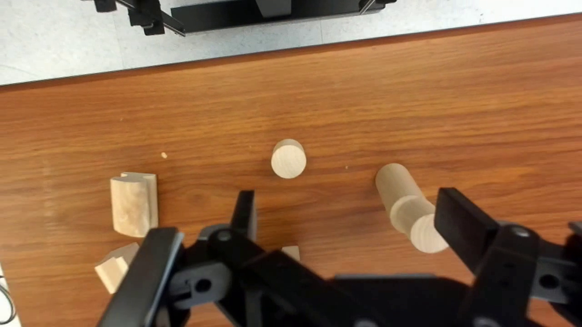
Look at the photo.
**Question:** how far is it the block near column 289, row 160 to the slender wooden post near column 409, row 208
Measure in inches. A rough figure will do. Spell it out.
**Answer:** Four inches

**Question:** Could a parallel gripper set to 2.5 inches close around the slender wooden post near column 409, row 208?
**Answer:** Yep

